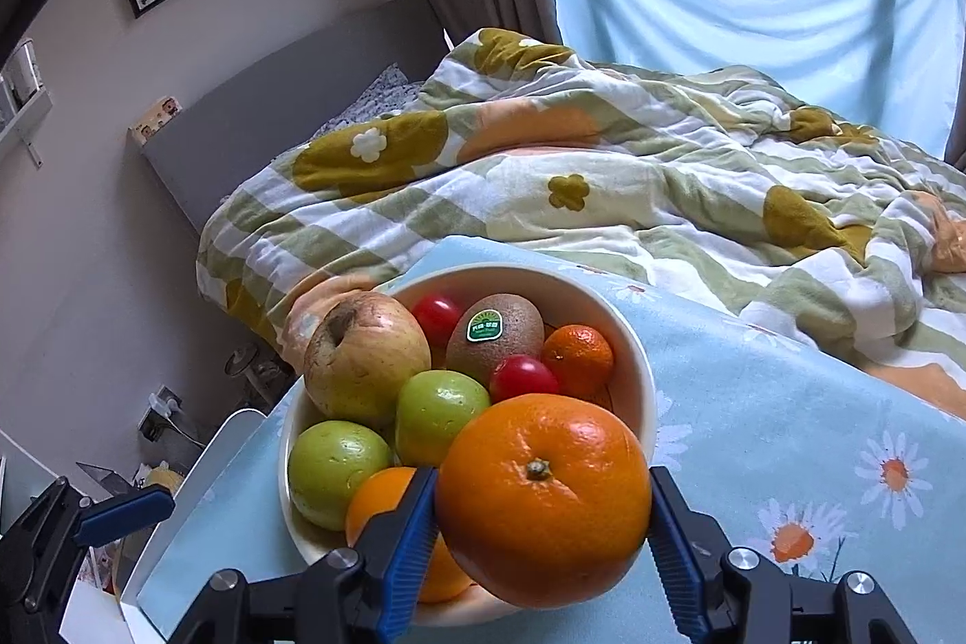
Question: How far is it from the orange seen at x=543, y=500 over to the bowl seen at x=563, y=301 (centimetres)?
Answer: 15.3

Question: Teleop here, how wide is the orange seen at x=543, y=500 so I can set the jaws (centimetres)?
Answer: 5.3

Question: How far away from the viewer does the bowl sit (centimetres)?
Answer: 22.8

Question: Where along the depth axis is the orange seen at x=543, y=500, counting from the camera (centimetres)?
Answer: 9.0

